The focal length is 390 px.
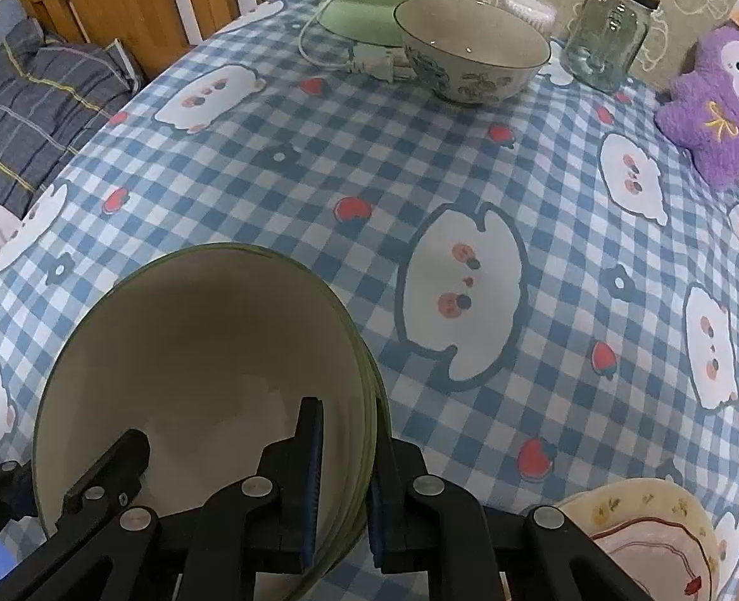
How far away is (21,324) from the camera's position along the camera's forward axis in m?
0.202

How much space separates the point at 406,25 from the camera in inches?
10.05

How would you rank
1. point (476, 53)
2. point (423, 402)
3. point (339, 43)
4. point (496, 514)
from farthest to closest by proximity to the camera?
point (339, 43)
point (476, 53)
point (423, 402)
point (496, 514)

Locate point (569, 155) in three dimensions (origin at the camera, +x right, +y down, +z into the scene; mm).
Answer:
(173, -124, 286)

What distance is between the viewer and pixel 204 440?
13.5 centimetres

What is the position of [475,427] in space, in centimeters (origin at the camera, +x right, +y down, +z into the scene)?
(5.8, 6.8, 19.8)

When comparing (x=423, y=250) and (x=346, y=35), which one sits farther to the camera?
(x=346, y=35)

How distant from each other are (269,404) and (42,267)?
9.40 inches

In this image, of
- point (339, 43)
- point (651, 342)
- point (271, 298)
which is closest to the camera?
point (271, 298)

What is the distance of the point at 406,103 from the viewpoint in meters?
0.296

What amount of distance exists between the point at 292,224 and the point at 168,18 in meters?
0.714

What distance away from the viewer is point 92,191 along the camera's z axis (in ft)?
0.819

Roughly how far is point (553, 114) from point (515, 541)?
0.353 metres

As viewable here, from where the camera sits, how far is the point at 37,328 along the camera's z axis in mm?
203

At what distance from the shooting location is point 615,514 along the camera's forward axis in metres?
0.140

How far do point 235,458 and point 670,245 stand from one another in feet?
1.151

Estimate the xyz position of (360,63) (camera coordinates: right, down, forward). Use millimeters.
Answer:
(-4, -223, 318)

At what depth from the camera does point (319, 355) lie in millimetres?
116

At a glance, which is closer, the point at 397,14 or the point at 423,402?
the point at 423,402

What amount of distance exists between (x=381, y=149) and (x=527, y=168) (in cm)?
11.3

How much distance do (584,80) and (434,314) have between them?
0.348m

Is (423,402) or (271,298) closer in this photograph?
(271,298)

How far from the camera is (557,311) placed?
0.228 metres
